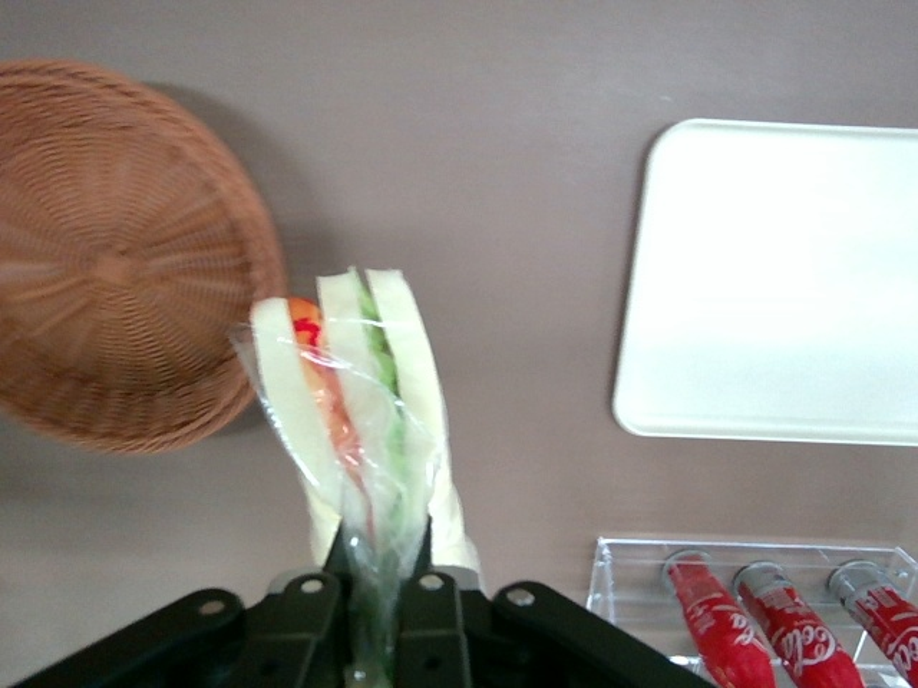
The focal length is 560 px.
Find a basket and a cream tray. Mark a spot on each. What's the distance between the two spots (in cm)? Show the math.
Basket: pixel (115, 258), depth ≈ 44.5 cm
Cream tray: pixel (782, 273), depth ≈ 45.8 cm
Gap in the image plane ≈ 54.4 cm
Depth gap = 45.8 − 44.5 = 1.3 cm
Total distance = √(gap in the image plane² + depth gap²) = √(54.4² + 1.3²) = 54.4 cm
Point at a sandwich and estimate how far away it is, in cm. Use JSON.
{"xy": [352, 409], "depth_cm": 14.1}
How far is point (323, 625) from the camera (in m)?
0.10
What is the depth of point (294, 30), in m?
0.40
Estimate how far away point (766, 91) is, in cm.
41.4
